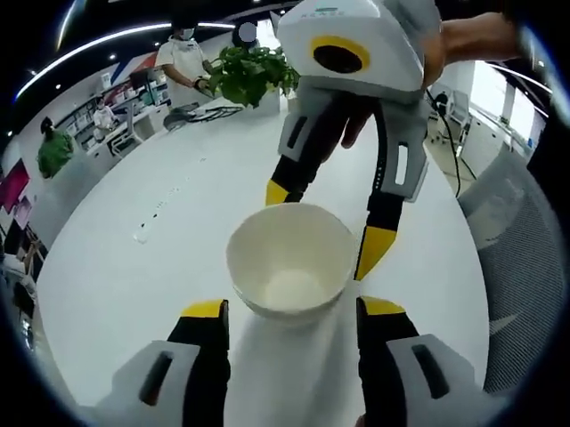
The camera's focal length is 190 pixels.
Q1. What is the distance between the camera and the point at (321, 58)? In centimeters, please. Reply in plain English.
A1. Its depth is about 6.4 cm.

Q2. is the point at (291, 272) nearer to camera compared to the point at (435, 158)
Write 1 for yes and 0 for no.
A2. 1

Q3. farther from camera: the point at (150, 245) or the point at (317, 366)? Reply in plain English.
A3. The farther one is the point at (150, 245).

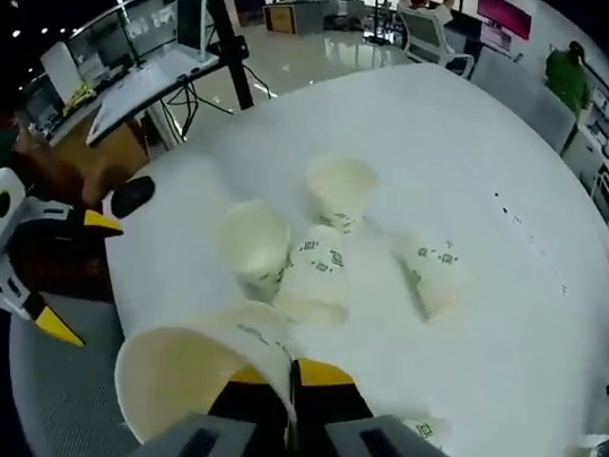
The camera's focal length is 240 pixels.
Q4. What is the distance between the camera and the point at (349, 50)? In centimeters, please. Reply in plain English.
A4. Its depth is about 267.6 cm.

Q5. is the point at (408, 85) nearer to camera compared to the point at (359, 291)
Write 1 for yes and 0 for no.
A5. 0

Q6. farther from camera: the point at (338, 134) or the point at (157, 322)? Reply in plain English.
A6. The farther one is the point at (338, 134).

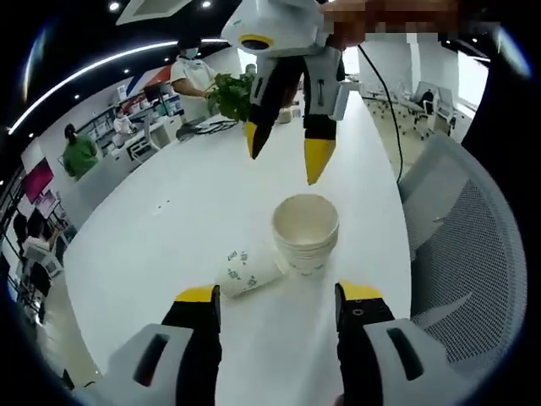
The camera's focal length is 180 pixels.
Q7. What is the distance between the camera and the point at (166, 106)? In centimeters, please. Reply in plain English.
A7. Its depth is about 307.8 cm.

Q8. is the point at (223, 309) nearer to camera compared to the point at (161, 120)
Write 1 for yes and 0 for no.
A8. 1

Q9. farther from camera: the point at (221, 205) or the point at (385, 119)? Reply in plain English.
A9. The farther one is the point at (385, 119).

